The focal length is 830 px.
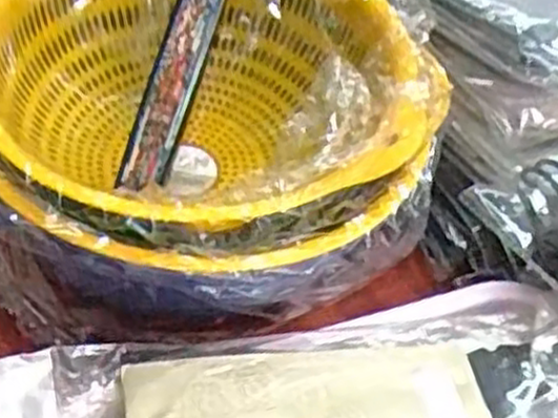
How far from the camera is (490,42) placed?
0.517m

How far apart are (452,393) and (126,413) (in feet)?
0.524

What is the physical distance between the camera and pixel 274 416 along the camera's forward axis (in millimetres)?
387

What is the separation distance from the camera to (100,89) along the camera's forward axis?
56.2 centimetres

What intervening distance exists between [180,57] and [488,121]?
7.63 inches

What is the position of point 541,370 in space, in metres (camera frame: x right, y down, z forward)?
(0.130, 0.081, 0.431)

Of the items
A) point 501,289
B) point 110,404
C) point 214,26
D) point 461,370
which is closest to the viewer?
point 110,404

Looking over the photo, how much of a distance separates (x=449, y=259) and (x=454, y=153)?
0.070m

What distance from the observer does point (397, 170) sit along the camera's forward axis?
17.07 inches

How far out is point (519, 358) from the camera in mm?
436

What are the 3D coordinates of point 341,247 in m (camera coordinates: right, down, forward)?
(0.031, 0.019, 0.428)

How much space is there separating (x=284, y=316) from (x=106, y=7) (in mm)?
255

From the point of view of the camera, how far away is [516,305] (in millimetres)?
460

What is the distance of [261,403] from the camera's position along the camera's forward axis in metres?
0.389

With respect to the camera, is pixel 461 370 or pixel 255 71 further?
pixel 255 71

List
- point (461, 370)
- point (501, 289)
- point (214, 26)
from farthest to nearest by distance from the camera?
point (214, 26) > point (501, 289) > point (461, 370)

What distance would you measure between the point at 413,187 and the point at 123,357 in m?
0.175

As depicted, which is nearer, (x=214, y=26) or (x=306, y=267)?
(x=306, y=267)

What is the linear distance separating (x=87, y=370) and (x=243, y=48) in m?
0.284

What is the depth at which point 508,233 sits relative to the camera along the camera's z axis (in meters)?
0.507

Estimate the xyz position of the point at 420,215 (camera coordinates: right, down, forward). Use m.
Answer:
(0.075, 0.004, 0.451)

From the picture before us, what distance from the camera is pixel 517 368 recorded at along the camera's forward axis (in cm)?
43.2

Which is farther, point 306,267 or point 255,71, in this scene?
point 255,71
